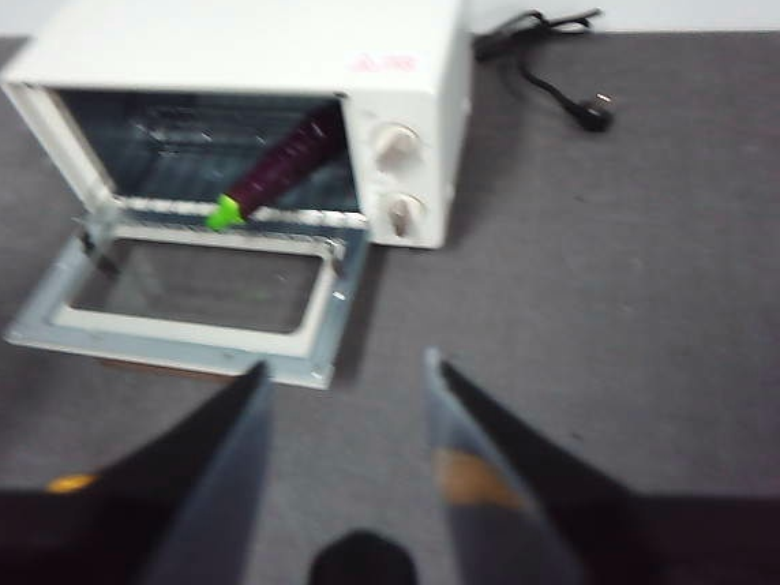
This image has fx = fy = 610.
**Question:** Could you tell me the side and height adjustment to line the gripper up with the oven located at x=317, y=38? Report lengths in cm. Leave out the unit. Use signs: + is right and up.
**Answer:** -2.8, +5.7

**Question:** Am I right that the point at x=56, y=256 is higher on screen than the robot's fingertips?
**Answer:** yes

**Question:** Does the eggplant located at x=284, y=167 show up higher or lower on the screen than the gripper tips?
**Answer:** higher

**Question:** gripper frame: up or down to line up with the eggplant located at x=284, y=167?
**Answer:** down

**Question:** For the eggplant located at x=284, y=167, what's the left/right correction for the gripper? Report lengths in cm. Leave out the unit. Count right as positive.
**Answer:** -5.9

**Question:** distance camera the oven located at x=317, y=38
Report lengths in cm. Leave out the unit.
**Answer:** 47.0

